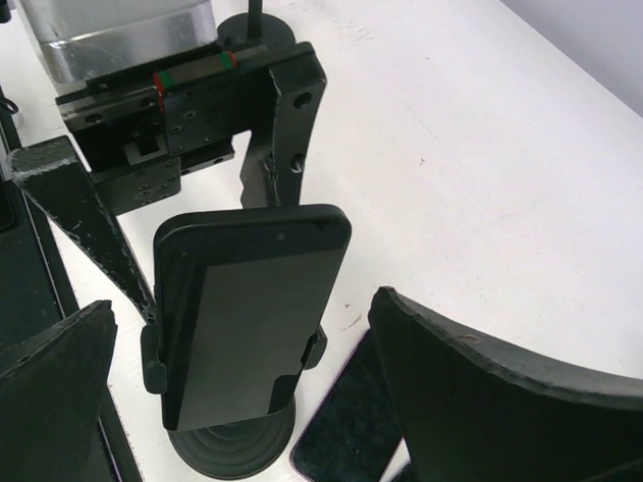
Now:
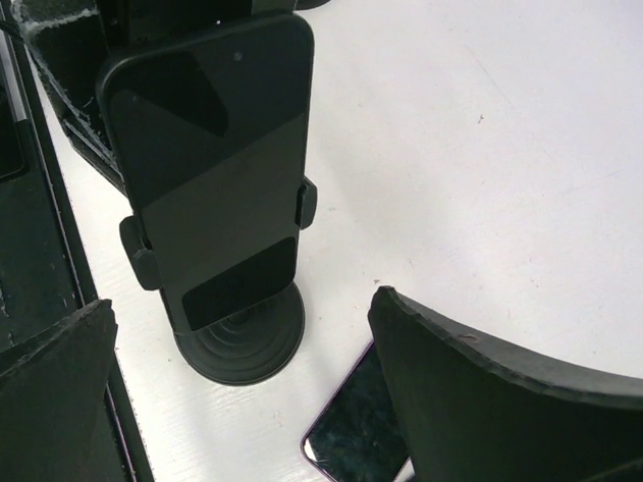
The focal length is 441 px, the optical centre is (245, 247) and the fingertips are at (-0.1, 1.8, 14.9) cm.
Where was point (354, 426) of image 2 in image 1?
[337, 436]
